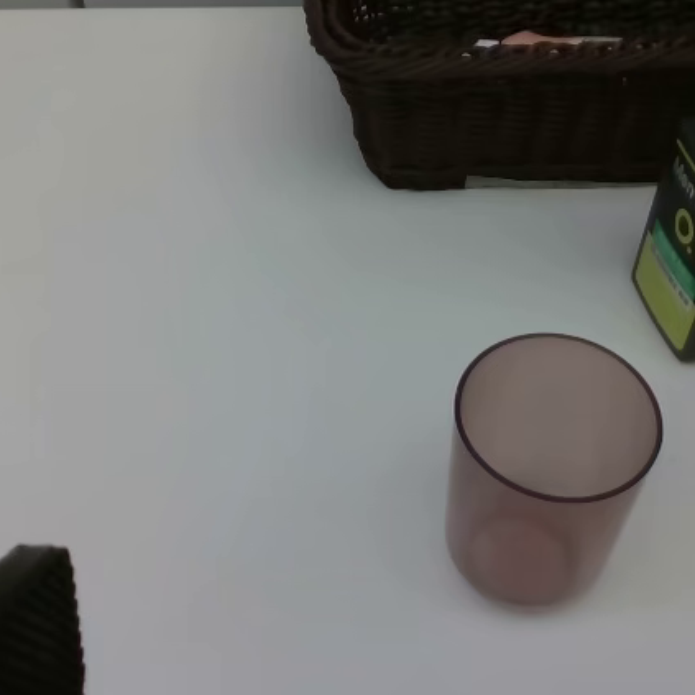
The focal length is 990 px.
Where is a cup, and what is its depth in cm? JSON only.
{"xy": [557, 421], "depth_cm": 37.9}
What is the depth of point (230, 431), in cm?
43.0
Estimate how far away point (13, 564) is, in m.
0.112
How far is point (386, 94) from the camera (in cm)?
46.9
